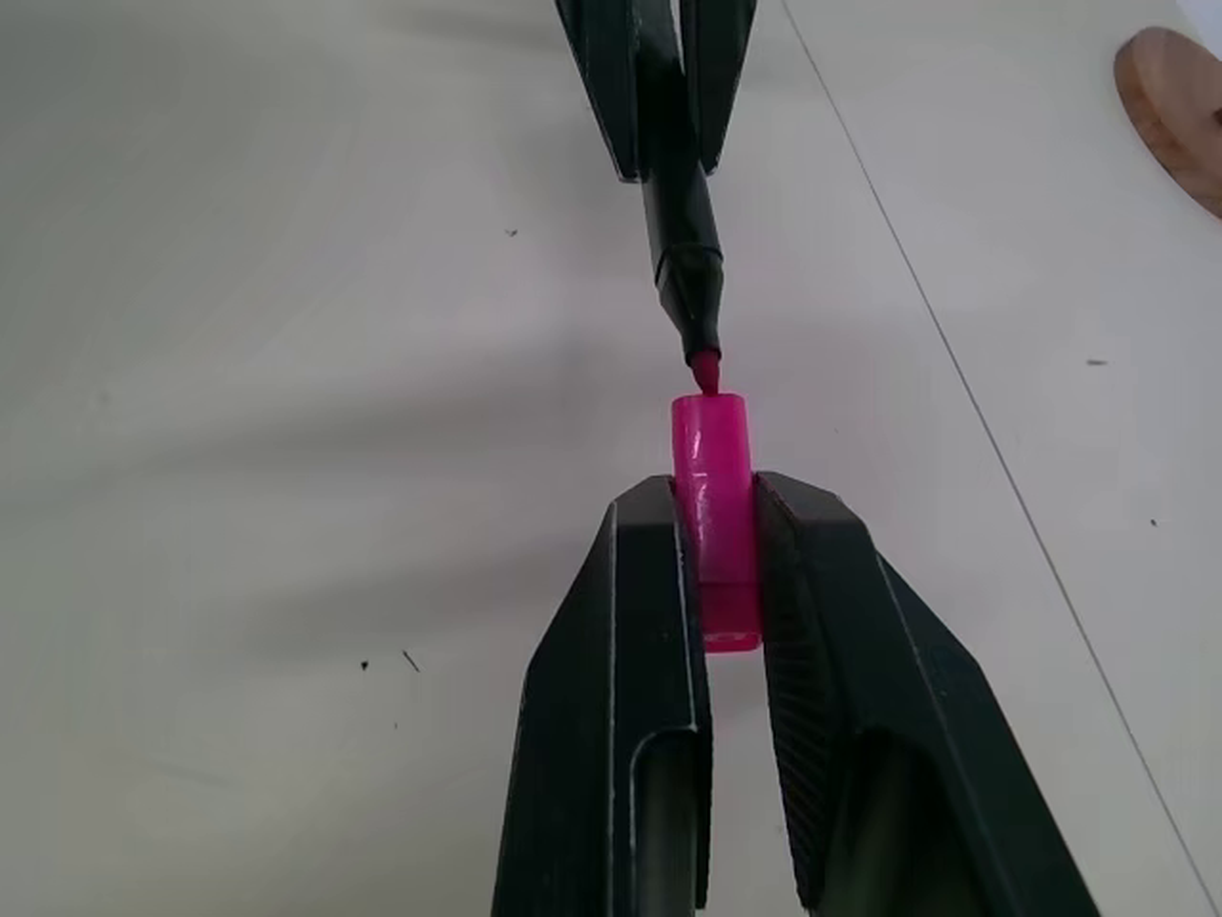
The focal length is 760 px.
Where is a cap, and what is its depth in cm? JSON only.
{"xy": [715, 514], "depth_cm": 9.5}
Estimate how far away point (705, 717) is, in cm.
6.1
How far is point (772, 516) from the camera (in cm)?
8.6
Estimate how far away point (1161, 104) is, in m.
0.370
